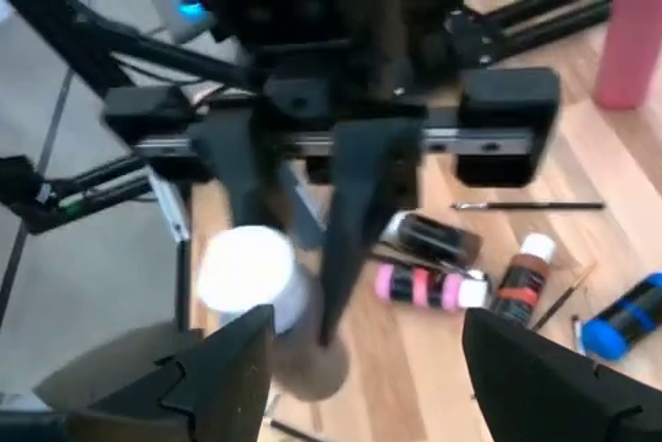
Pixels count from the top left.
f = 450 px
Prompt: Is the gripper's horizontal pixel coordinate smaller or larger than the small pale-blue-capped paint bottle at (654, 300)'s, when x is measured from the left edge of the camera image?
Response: smaller

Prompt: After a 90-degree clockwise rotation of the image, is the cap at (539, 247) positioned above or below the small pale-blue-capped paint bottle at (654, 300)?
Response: above

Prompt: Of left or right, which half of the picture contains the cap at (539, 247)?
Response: right

